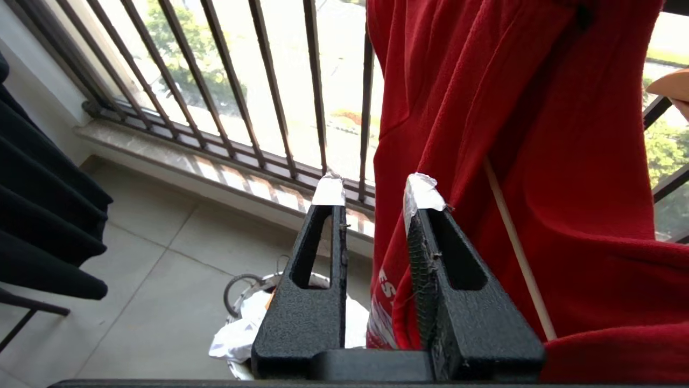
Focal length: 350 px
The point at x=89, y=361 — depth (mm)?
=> 1236 mm from the camera.
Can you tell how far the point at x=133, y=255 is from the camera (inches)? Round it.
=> Roughly 57 in from the viewpoint.
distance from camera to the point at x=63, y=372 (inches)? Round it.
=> The depth is 48 in.
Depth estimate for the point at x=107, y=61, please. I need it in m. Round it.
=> It's 1.19 m away.
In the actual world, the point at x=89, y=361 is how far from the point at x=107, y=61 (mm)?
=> Somewhere around 1068 mm.
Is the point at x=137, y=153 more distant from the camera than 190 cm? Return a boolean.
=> false
